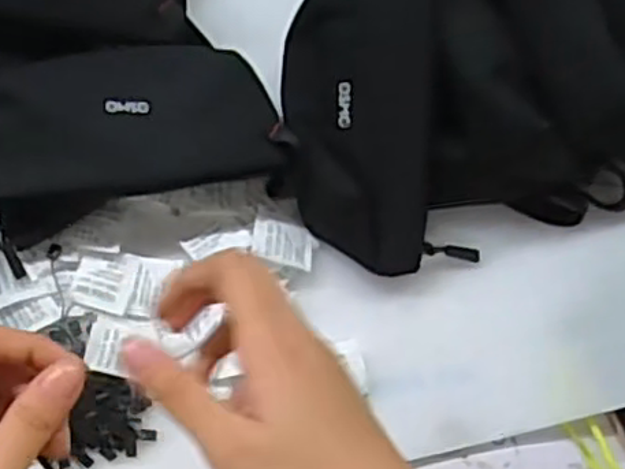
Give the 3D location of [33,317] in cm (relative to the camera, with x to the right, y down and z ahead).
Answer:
(-18.1, 5.4, 53.8)

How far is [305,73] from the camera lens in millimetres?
546

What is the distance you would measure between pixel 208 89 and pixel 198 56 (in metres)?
0.02

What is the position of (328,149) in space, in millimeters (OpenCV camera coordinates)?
(9, -52, 546)

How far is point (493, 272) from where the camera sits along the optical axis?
0.57 metres

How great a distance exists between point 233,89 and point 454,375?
0.23 meters

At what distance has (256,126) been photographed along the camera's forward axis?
55.0cm

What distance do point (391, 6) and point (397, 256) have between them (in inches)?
5.82

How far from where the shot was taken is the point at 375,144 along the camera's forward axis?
1.763 feet

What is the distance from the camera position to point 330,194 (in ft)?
1.80

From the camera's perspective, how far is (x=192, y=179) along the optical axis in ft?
1.81

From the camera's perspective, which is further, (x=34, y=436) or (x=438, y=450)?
(x=438, y=450)

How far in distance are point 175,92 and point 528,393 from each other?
0.29 m

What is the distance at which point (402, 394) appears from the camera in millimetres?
549

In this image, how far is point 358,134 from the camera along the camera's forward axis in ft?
1.77

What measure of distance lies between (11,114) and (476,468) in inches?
14.41

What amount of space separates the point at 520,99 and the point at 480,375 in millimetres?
173

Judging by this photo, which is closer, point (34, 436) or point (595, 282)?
point (34, 436)

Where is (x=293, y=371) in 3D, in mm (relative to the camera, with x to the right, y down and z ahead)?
(-7, 51, 315)

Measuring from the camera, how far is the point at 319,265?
1.853 ft
